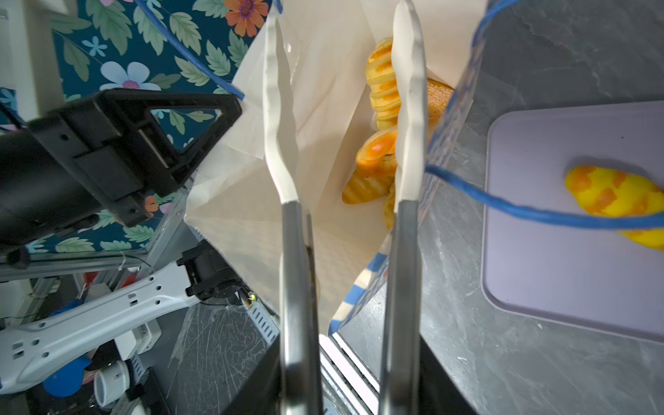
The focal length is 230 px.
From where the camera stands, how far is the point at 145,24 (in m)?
0.41

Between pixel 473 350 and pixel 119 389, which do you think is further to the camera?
pixel 119 389

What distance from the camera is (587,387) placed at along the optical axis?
29.3 centimetres

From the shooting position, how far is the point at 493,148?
35.8 centimetres

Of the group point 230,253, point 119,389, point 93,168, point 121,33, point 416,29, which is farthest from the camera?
point 119,389

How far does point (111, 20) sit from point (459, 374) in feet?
2.47

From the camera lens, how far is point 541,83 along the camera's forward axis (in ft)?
1.14

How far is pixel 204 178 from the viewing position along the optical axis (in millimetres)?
192

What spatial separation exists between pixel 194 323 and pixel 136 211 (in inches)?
20.98

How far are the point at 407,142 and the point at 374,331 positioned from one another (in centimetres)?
39.0

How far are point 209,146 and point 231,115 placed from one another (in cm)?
3.0

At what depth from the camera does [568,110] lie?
32.6 cm

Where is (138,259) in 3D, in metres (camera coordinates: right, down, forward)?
(-0.563, 0.148, 0.624)

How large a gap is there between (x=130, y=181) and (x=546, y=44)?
520 millimetres

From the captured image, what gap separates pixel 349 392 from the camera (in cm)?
39.7

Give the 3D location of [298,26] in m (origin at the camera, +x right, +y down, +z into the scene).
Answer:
(-0.046, -0.152, 0.215)

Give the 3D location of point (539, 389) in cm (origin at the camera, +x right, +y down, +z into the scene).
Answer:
(25.5, 23.7, 31.0)

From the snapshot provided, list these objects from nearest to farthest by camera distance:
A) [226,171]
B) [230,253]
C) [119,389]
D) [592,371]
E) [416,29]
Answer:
1. [416,29]
2. [230,253]
3. [226,171]
4. [592,371]
5. [119,389]

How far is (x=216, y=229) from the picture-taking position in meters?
0.20

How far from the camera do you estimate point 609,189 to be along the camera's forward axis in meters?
0.27

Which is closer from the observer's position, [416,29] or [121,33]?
[416,29]

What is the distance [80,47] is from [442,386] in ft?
2.00

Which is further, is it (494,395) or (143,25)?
(143,25)
